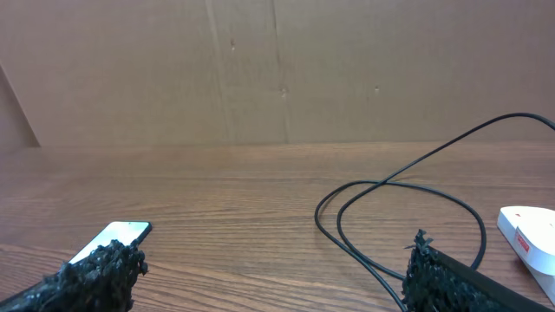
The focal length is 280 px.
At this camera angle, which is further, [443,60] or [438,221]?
[443,60]

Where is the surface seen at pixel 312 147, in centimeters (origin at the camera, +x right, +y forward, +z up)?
(8.3, 62.4, 1.6)

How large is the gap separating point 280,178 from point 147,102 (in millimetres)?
431

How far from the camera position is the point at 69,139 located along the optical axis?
85.1 cm

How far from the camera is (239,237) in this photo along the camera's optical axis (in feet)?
1.270

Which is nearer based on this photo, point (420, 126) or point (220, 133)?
point (420, 126)

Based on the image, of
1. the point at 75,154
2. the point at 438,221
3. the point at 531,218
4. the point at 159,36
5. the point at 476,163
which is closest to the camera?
the point at 531,218

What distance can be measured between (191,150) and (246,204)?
1.022 ft

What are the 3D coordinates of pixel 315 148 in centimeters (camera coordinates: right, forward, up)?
(8.8, 61.8, 1.4)

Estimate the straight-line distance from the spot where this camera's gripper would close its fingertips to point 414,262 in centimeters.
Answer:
4.7

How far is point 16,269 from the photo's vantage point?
1.258 ft

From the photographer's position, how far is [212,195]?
494 millimetres

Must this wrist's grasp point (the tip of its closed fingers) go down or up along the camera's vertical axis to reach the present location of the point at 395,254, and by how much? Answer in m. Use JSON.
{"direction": "down", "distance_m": 0.080}

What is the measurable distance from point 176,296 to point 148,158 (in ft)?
1.500

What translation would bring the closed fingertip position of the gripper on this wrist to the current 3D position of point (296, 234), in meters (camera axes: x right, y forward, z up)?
(0.028, 0.281, -0.072)

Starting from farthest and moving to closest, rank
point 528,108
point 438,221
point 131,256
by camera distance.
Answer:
point 528,108 → point 438,221 → point 131,256

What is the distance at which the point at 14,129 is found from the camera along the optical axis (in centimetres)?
89.9

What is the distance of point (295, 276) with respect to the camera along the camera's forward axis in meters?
0.314

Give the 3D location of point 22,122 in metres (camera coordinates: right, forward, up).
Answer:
(-0.792, 0.876, 0.101)

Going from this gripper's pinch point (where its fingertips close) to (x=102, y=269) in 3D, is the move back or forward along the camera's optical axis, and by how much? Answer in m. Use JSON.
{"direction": "back", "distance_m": 0.019}

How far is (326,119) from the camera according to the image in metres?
0.617

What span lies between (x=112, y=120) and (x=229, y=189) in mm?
485

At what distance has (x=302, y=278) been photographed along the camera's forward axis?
1.019 feet

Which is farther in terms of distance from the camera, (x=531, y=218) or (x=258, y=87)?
(x=258, y=87)

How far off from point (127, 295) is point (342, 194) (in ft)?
1.272

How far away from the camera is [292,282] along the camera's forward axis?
1.009 feet

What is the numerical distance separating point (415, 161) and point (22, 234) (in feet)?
2.235
